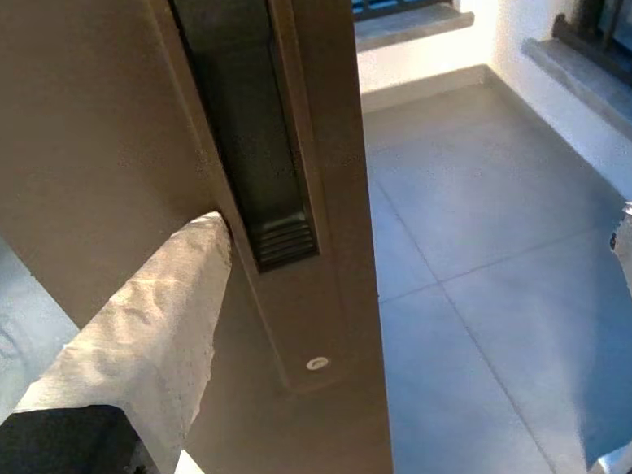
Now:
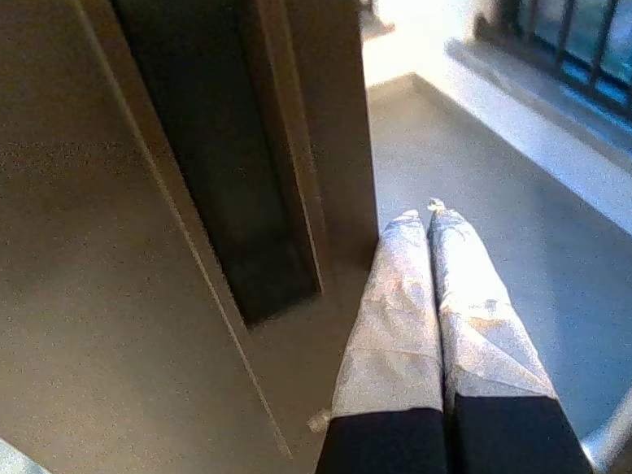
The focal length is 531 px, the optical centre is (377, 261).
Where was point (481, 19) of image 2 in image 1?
[561, 19]
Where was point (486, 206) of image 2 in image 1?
[540, 209]
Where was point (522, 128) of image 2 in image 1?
[588, 135]
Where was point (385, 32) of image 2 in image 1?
[463, 24]
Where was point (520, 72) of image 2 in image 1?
[593, 77]
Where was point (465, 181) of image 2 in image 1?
[523, 181]
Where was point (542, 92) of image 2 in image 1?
[614, 99]
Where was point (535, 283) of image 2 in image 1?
[579, 292]
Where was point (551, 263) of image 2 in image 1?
[598, 274]
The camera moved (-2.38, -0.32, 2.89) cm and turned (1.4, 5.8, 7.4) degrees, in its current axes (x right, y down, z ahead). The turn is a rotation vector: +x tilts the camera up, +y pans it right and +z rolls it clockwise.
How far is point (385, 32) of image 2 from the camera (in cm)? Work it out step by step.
In image 1: (463, 24)
Lens distortion: small
Corrected for the turn = (463, 24) rotated by (-1.4, -5.8, -7.4) degrees = (378, 36)
Shift in x = 378 − 385 = -7 px, too small to triangulate
Depth ≈ 190.2 cm
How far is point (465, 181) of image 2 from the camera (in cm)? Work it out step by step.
In image 1: (523, 181)
Lens distortion: small
Corrected for the turn = (523, 181) rotated by (-1.4, -5.8, -7.4) degrees = (456, 181)
Shift in x = 456 − 465 = -9 px, too small to triangulate
Depth ≈ 169.8 cm
